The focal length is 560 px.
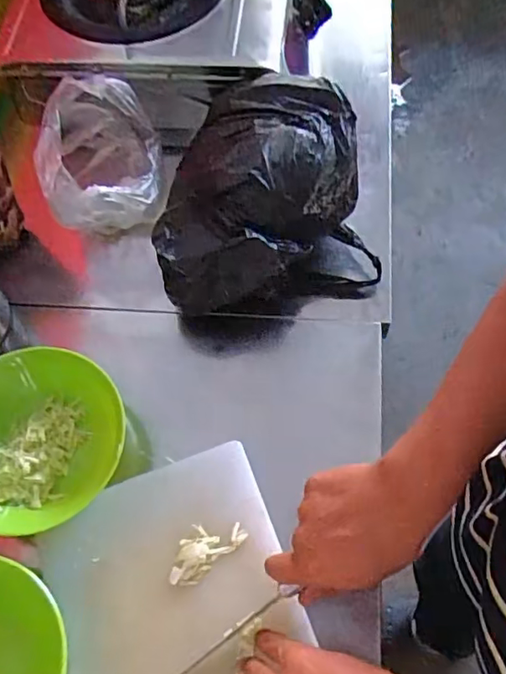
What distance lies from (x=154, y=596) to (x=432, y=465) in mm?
267

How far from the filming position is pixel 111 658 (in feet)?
1.48

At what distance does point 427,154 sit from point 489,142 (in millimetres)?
182

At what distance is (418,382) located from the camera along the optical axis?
149.8 cm

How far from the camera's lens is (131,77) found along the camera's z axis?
0.65 metres

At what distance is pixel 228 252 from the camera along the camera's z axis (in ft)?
1.74

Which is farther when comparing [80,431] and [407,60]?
[407,60]

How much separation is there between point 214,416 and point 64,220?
25.4cm

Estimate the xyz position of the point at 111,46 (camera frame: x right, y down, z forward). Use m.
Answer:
(-0.155, -0.314, 0.656)

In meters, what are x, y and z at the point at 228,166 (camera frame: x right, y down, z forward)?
(-0.023, -0.162, 0.562)

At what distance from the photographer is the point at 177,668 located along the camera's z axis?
1.464ft

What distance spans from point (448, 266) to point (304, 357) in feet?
3.50

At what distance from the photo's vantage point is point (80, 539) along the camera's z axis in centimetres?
50.2

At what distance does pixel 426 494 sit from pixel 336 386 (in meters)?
0.24

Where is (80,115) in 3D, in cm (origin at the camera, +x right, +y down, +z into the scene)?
(-18.7, -23.7, 64.5)

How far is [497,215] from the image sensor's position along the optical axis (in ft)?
5.23

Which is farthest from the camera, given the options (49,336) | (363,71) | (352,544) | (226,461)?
(363,71)

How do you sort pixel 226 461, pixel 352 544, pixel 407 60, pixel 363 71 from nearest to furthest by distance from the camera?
pixel 352 544
pixel 226 461
pixel 363 71
pixel 407 60

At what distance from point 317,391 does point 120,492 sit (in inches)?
9.31

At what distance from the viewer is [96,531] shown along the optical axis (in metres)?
0.51

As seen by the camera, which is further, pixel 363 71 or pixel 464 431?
pixel 363 71

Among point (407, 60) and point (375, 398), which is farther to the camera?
point (407, 60)

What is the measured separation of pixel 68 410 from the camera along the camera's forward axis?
0.55m
